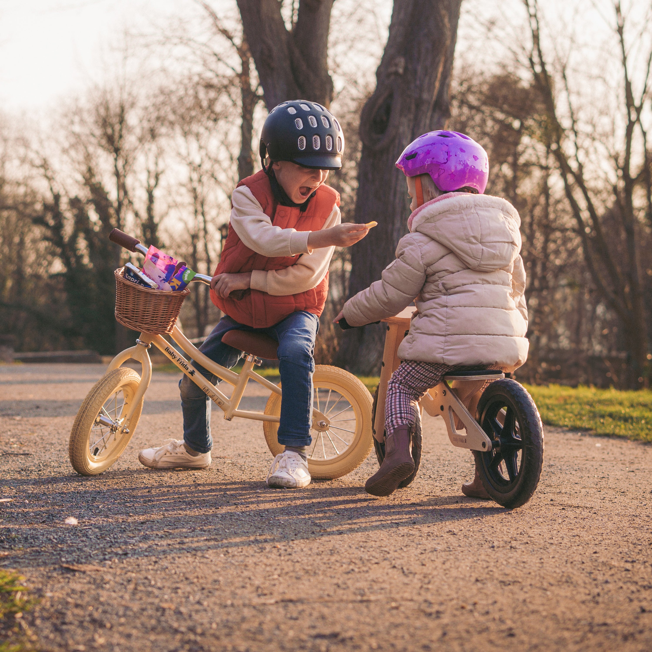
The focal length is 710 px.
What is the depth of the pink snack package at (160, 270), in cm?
329.3
